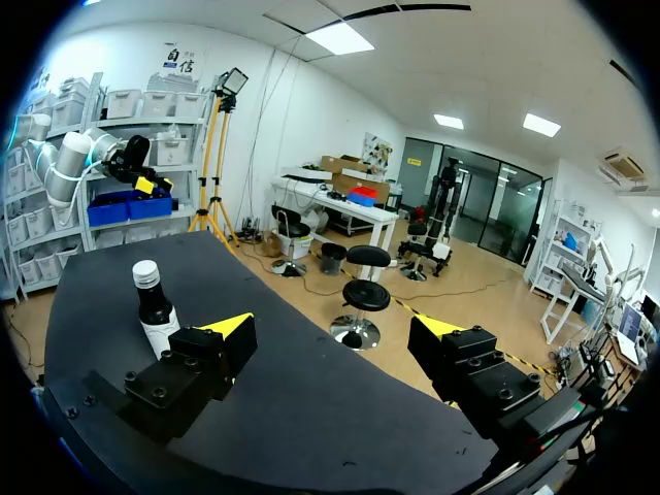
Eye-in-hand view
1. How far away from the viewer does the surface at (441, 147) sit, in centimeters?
approx. 406cm
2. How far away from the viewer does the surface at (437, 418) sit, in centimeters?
approx. 26cm
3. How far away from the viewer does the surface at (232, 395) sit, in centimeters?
approx. 26cm
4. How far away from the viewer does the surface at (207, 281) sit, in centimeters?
approx. 52cm
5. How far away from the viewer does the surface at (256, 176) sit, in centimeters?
approx. 242cm
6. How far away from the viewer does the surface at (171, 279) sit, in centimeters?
approx. 48cm
